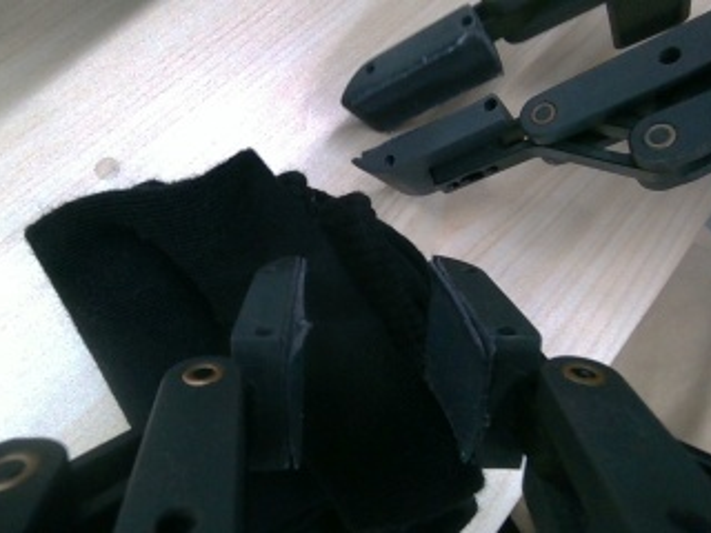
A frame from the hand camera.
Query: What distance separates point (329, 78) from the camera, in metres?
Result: 0.149 m.
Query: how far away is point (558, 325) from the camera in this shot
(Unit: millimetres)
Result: 163 mm.
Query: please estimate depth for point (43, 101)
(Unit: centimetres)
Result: 12.1 cm.
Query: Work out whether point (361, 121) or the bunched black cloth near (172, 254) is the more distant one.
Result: Point (361, 121).
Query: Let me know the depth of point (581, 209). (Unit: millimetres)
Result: 172 mm.
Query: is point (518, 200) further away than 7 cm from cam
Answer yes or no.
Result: Yes.
